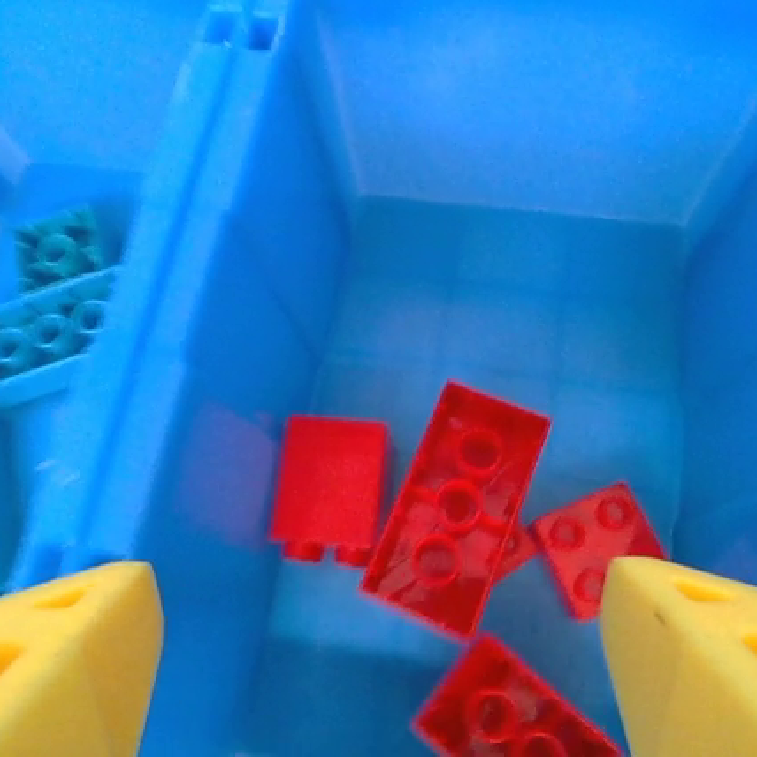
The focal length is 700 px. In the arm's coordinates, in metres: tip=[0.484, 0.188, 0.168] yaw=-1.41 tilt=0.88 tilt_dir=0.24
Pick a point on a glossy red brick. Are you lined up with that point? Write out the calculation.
Glossy red brick: at (437, 554)
Spot straight below the gripper: (416, 620)
Error right in the picture ≈ 0.007 m
Error up in the picture ≈ 0.017 m
Picture right, in the arm's axes = (cos(yaw), sin(yaw)) = (cos(-1.41), sin(-1.41)) = (0.160, -0.987)
Picture up, in the arm's axes = (-sin(yaw), cos(yaw)) = (0.987, 0.160)
Move = error right × picture right + error up × picture up = 0.007 × (0.160, -0.987) + 0.017 × (0.987, 0.160) = (0.018, -0.004) m
Goal = tip + move = (0.484, 0.188) + (0.018, -0.004) = (0.502, 0.184) m
Length of the move = √(0.018² + (-0.004)²) = 0.018 m
Lined up (within 0.02 m)? 0.018 < 0.02, so yes
